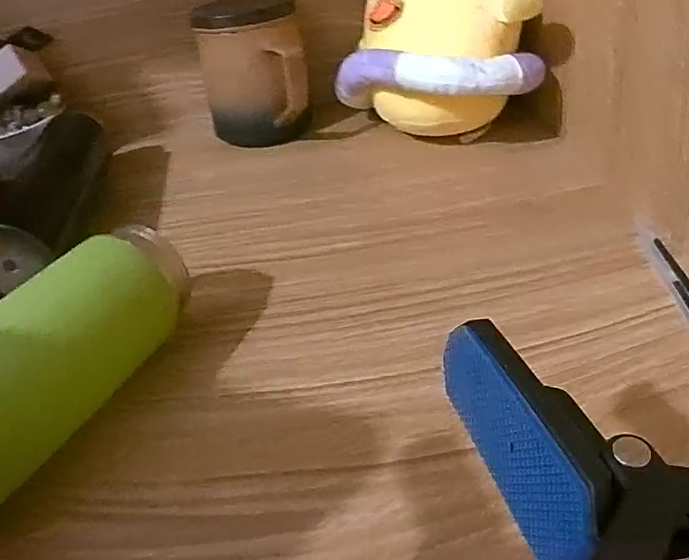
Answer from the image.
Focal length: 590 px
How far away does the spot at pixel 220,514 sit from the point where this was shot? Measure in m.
Maybe 0.205 m.
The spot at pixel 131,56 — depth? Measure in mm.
505 mm or so.
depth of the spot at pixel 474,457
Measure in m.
Maybe 0.222 m.
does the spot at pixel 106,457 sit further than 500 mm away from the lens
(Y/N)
N
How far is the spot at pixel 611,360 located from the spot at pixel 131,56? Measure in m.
~0.481 m
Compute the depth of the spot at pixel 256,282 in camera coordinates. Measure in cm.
Depth: 32.9 cm.
